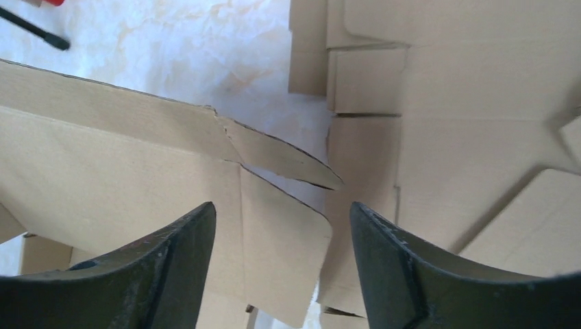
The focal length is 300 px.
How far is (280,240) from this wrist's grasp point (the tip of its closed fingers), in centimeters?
5.2

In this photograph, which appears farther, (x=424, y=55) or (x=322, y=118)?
(x=322, y=118)

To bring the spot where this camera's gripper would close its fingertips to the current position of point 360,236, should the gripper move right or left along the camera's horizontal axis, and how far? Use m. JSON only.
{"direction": "right", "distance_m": 0.035}

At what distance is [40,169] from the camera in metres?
0.22

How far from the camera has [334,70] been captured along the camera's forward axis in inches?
10.48

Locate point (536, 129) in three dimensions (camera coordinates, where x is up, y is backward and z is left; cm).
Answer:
(2.8, -22.2, -18.6)

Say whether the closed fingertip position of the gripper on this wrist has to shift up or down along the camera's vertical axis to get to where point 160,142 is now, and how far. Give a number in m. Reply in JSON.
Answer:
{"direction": "up", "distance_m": 0.034}

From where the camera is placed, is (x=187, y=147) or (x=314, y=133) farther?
(x=314, y=133)

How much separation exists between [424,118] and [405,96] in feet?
0.08

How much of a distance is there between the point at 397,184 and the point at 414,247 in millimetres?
177

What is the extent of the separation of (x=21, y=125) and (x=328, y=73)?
0.760ft

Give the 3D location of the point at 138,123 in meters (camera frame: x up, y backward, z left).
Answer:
(0.023, -0.159, 0.082)

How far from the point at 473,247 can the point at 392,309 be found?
182 mm

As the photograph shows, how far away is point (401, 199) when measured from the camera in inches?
10.14

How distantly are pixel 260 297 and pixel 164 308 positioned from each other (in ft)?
0.56

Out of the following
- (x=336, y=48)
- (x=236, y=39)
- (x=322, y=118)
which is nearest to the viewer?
(x=336, y=48)

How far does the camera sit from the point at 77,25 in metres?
0.43

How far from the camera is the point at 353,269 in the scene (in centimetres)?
26.8

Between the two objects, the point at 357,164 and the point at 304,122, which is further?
the point at 304,122

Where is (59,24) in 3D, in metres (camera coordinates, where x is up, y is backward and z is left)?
(0.216, -0.445, 0.352)

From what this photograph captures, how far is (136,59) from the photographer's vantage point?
0.40 m

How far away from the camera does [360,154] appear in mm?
263

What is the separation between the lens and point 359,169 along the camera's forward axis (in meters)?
0.26

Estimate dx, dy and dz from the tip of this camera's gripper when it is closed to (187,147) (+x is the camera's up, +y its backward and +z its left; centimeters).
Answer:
(3.1, -1.5, 5.3)

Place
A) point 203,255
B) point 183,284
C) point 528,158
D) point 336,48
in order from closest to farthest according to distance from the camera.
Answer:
1. point 183,284
2. point 203,255
3. point 528,158
4. point 336,48

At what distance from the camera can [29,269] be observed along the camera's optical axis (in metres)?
0.29
